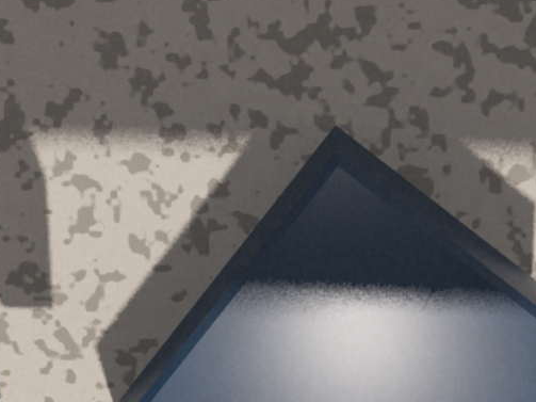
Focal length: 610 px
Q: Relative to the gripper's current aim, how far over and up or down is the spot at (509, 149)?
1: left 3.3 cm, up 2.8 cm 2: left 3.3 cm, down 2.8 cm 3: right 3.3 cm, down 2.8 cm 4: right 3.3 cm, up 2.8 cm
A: 4
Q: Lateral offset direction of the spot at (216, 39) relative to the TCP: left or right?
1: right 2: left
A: 2
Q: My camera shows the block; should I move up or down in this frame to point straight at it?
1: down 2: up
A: 2
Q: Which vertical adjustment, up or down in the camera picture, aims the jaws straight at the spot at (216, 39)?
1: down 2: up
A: 2
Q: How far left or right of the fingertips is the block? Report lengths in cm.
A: right 0.6 cm
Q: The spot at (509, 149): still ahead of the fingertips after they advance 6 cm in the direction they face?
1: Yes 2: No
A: 2
